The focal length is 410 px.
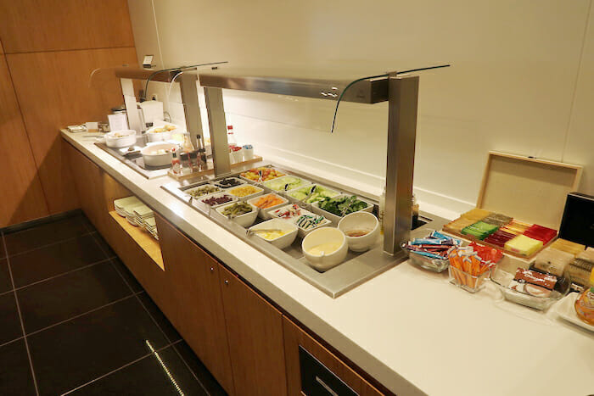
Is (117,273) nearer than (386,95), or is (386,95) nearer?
(386,95)

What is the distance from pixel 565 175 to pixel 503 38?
422mm

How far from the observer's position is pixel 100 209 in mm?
2779

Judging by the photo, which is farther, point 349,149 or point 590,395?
point 349,149

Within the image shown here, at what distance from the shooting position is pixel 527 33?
1104mm

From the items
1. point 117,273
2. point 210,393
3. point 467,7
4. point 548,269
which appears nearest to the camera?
point 548,269

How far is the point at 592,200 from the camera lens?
98 cm

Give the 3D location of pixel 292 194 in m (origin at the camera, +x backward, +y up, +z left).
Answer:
(-1.64, 0.01, 0.02)

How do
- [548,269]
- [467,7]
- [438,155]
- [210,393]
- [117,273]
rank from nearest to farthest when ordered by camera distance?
[548,269] → [467,7] → [438,155] → [210,393] → [117,273]

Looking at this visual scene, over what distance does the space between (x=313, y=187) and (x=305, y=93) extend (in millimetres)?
604

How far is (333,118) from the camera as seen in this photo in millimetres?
1079

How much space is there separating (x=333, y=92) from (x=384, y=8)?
637mm

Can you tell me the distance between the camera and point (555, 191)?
3.72 ft

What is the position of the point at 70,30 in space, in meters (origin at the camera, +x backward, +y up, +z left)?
(-3.22, 1.33, 1.80)

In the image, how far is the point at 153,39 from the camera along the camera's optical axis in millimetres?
3221

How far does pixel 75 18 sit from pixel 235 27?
181 cm

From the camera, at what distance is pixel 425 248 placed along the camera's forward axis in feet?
3.58

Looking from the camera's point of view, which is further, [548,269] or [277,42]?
[277,42]

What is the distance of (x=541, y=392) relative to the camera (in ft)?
2.29

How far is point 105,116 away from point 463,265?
3398mm

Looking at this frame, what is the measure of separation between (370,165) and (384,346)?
99cm

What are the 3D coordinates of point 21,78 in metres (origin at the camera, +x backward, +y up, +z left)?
(-3.09, 0.91, 2.10)

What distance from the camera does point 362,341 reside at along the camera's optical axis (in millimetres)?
836
